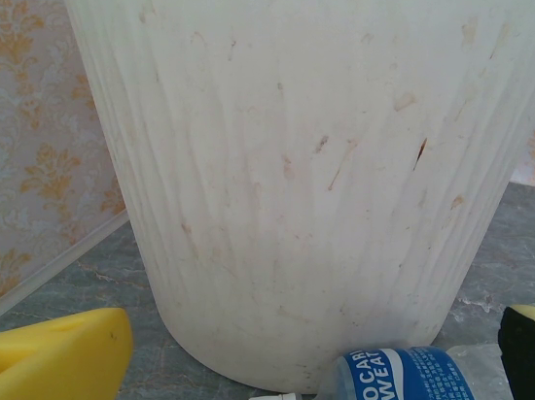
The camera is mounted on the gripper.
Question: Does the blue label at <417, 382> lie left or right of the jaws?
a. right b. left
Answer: a

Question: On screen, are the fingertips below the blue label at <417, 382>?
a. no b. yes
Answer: a

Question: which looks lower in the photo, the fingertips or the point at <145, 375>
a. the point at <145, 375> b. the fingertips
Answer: a

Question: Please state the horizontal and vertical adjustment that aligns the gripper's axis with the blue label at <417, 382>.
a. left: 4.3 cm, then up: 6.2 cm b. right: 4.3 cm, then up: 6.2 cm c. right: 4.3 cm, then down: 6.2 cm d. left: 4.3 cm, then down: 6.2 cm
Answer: c

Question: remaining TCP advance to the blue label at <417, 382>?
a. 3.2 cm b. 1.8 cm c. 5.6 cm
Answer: a

